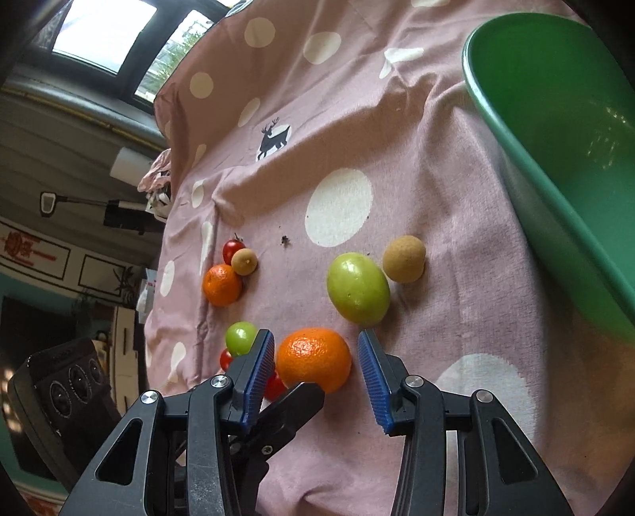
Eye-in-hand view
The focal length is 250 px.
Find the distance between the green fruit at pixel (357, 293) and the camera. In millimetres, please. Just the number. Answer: 129
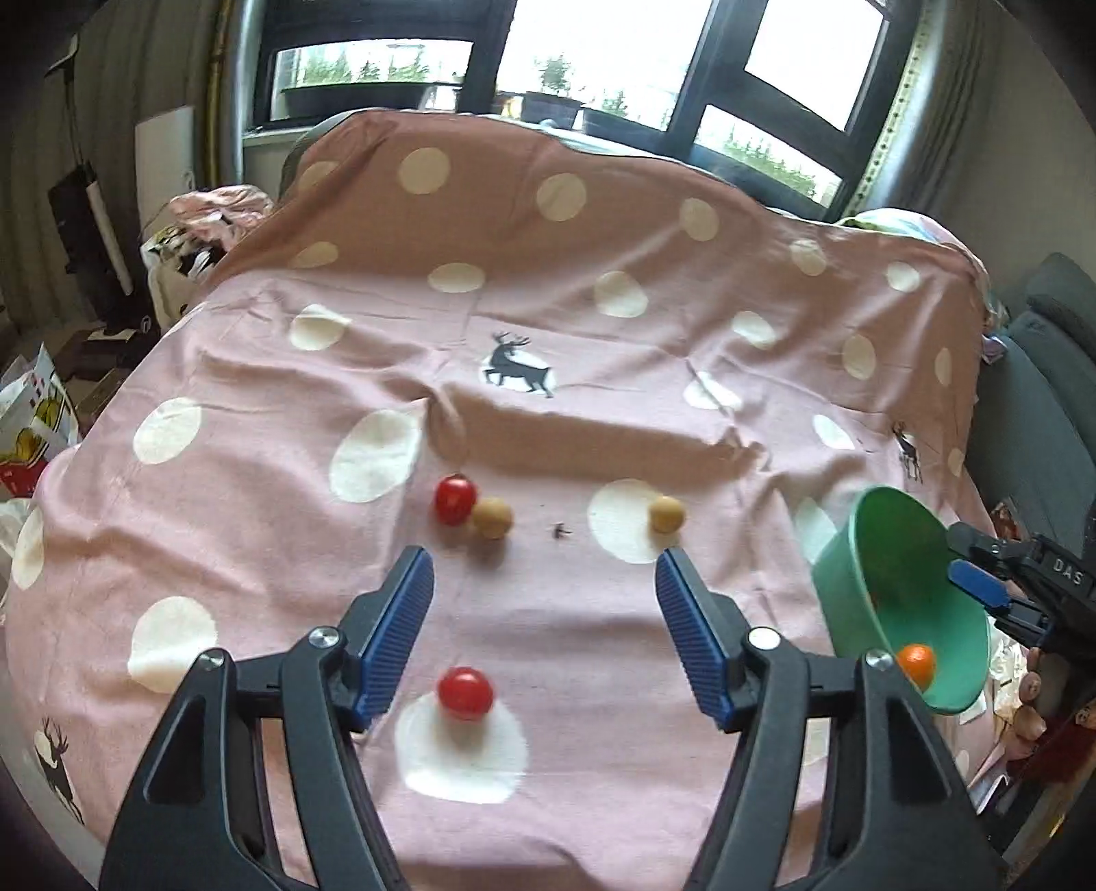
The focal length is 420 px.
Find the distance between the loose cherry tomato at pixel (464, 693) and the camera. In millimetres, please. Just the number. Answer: 170
